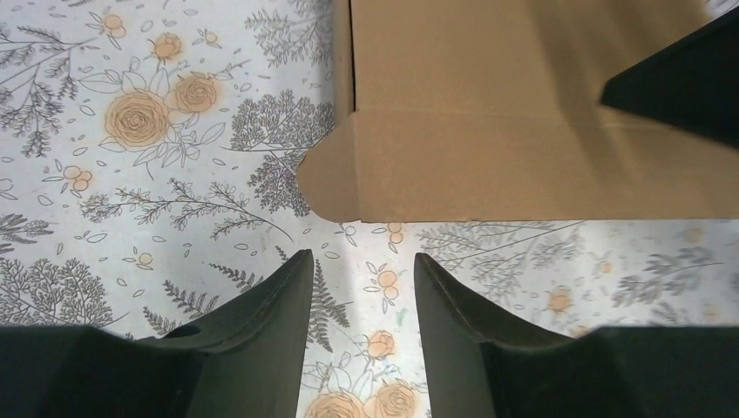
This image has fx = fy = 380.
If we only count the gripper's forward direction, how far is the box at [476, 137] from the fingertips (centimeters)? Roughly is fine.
7 cm.
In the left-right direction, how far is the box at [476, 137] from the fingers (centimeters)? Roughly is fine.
Right by 6 cm.
